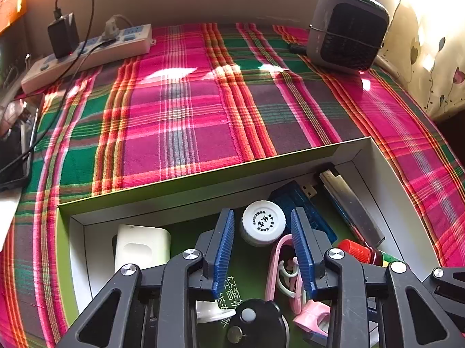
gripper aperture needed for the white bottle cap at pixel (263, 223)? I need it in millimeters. 30 millimeters
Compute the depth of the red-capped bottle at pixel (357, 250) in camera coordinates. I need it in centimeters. 11.2 centimeters
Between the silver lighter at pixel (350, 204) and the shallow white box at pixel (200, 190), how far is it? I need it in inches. 4.4 inches
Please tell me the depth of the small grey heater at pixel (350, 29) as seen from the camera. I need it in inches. 9.4 inches
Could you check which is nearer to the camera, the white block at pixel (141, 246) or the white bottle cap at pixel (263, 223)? the white block
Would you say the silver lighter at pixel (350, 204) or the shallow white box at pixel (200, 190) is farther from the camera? the silver lighter
